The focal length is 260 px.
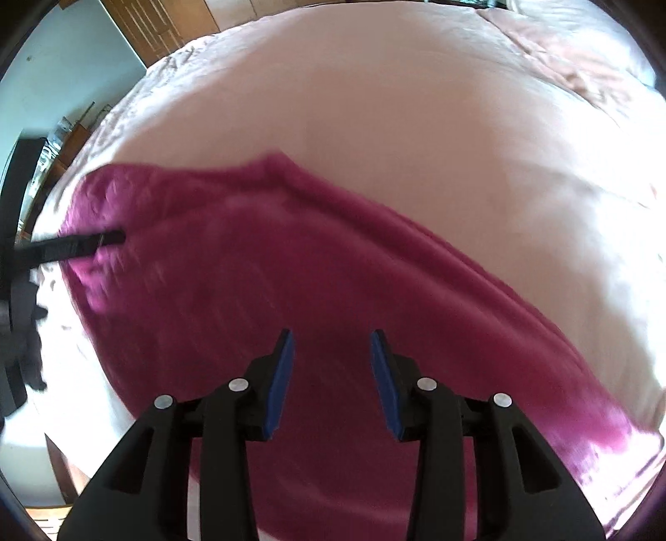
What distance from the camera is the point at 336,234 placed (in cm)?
17.8

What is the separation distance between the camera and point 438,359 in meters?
0.14

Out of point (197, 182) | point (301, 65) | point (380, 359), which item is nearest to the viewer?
point (380, 359)

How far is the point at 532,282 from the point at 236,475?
0.675ft

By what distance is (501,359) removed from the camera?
0.430 ft

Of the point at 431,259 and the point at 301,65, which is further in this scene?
the point at 301,65

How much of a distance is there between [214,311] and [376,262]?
11.9cm

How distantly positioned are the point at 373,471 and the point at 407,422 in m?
0.09

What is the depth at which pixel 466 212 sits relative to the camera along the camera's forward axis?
0.558 ft

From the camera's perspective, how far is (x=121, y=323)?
17.3 centimetres

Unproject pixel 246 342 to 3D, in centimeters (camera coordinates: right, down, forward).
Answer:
(-5.5, 4.3, 16.1)

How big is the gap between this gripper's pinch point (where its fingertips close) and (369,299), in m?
0.05

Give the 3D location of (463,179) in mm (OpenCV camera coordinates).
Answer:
(111, -80, 178)

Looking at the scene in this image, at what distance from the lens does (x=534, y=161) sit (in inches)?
6.80

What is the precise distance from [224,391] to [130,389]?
0.16 metres

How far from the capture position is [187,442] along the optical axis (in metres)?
0.06

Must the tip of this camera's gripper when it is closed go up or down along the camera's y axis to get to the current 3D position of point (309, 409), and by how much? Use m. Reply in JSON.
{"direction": "down", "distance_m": 0.045}

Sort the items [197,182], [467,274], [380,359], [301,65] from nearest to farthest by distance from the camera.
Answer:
[380,359], [467,274], [197,182], [301,65]

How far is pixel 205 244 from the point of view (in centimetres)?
19.2

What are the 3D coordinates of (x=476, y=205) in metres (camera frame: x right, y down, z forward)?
(0.115, -0.055, 0.170)

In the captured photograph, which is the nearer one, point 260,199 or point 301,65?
point 260,199

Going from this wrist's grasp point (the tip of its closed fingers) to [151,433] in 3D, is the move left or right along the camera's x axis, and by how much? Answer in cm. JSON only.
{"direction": "left", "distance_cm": 5.8}

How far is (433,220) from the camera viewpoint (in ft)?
0.57

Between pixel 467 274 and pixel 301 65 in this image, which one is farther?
pixel 301 65

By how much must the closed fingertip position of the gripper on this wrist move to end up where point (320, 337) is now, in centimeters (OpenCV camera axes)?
(-0.6, 0.1, 2.7)

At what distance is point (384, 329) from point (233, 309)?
0.339 ft

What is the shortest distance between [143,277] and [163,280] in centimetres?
2.9
